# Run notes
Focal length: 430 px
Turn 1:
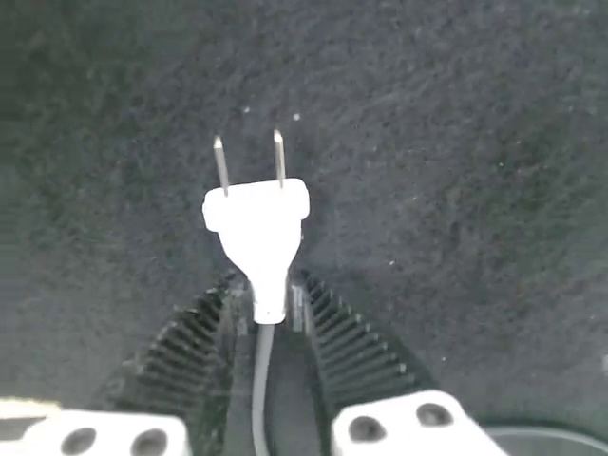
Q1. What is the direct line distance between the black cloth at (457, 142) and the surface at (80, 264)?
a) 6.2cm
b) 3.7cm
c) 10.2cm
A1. c

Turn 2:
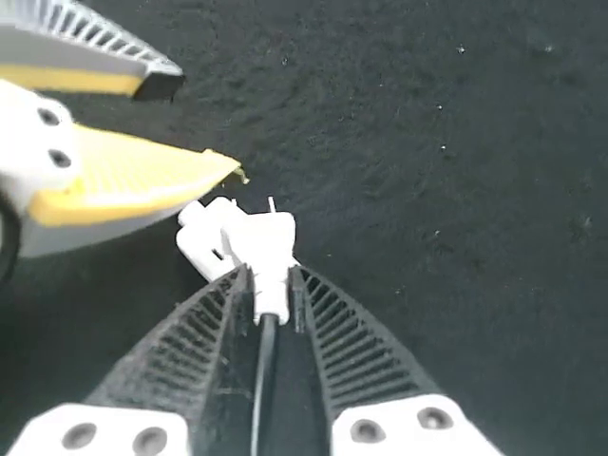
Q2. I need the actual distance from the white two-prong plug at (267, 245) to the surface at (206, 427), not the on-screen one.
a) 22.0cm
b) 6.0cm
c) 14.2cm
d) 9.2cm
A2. b

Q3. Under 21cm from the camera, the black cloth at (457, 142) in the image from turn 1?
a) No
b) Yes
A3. b

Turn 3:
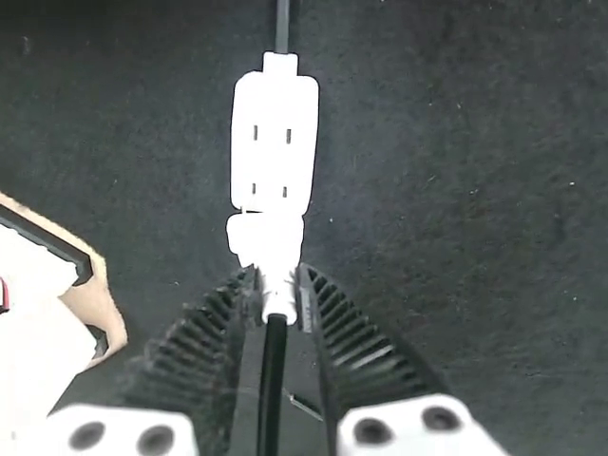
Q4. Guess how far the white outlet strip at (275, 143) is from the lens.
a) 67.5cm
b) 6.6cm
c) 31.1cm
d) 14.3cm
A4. d

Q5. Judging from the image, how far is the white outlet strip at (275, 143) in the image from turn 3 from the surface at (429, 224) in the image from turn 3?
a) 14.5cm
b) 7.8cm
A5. b

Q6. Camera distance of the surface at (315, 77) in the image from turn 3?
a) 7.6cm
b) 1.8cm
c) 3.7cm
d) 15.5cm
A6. d

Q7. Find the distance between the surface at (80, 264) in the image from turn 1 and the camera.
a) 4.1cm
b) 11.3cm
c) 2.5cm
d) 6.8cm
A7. b

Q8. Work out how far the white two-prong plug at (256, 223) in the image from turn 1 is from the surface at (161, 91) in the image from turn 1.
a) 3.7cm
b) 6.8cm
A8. a

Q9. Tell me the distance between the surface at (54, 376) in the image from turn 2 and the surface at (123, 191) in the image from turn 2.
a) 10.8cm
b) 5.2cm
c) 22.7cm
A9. a

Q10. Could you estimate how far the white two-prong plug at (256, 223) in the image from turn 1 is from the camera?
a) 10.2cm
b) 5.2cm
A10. a

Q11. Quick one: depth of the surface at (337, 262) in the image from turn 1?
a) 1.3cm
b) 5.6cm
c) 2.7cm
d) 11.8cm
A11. d

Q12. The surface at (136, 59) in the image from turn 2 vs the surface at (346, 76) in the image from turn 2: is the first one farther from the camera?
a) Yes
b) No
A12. b

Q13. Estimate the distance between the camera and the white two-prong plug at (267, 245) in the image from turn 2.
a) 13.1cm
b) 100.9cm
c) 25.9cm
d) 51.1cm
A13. a

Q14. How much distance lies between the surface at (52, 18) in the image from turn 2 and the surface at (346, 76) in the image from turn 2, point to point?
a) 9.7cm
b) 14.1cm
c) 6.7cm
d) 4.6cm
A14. b

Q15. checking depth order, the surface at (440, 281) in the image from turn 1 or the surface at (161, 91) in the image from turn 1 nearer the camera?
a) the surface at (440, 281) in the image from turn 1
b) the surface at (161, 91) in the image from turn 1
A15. b

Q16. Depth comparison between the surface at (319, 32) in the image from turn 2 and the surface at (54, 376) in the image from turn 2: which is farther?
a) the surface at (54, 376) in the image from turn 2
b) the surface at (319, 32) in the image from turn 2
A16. b

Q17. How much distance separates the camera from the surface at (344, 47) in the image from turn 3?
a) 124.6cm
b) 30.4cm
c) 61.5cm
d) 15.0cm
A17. d

